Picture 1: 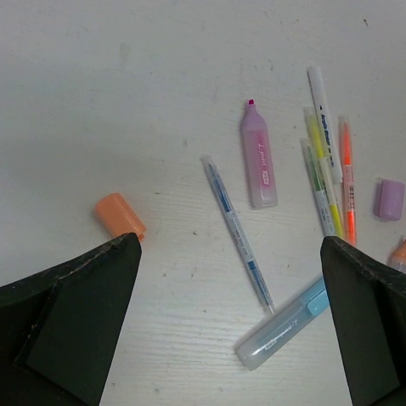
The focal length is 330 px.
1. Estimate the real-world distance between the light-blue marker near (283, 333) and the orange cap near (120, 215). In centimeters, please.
Looks like 17.4 centimeters.
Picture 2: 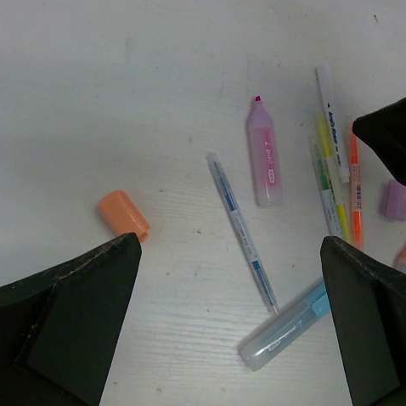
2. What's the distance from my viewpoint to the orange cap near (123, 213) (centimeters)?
It's about 25.7 centimeters away.
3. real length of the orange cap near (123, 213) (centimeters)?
I'd say 4.6 centimeters.
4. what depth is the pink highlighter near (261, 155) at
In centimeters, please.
30.0 centimeters.
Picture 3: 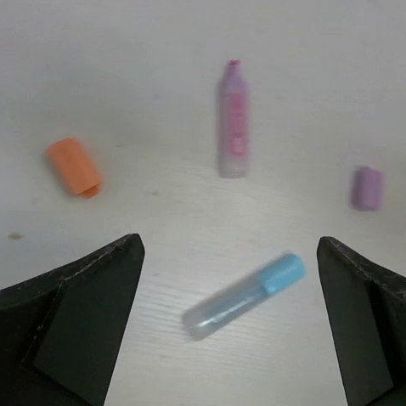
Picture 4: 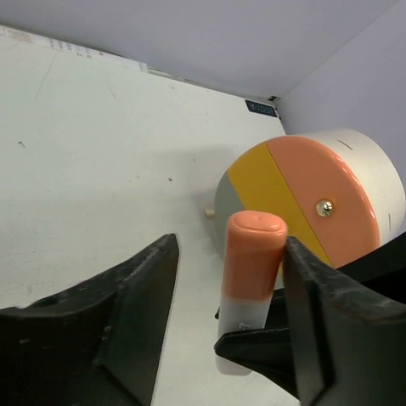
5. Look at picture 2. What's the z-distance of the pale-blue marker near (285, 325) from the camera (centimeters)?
29.6 centimeters, roughly.
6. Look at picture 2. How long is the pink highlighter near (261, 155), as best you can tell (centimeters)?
It comes to about 10.2 centimeters.
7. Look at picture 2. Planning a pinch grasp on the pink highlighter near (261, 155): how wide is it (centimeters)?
Around 2.6 centimeters, I'd say.
